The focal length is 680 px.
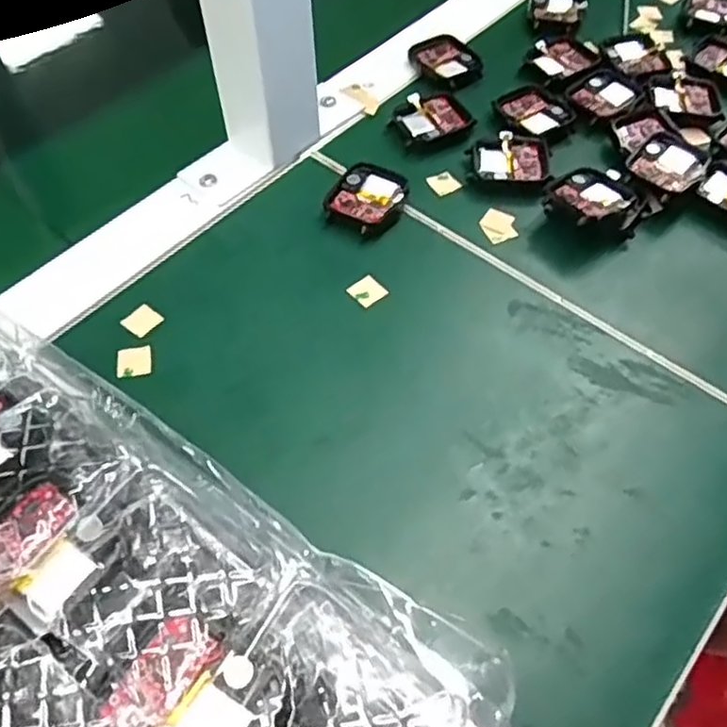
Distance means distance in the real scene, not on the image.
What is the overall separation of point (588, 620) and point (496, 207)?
0.722 feet

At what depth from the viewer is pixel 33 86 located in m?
0.760

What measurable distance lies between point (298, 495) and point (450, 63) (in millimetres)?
302

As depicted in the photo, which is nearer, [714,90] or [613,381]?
[613,381]

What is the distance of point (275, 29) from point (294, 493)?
22.4 cm

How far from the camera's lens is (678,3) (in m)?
0.487

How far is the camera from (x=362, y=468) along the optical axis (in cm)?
29.5

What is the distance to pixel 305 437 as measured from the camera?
30.4cm

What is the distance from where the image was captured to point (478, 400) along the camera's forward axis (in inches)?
12.28

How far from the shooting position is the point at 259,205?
0.382 metres

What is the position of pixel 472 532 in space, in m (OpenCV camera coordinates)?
(0.044, 0.068, 0.276)

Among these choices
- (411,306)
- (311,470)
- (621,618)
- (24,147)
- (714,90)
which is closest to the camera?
(621,618)

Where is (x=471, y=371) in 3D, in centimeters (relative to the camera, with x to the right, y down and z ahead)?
(5.1, 0.4, 32.1)

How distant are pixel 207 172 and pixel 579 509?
26.9 centimetres

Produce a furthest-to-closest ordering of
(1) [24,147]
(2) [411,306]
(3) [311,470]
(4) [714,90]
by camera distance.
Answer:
(1) [24,147], (4) [714,90], (2) [411,306], (3) [311,470]

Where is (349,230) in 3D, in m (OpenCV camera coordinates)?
(-0.008, -0.072, 0.370)

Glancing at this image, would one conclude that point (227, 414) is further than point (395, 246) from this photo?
No

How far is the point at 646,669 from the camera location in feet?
0.815

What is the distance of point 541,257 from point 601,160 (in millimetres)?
84

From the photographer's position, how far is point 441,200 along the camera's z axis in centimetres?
38.4

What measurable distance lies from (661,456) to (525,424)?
0.193ft

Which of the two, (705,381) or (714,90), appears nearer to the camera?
(705,381)

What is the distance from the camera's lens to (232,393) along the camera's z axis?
0.317 m
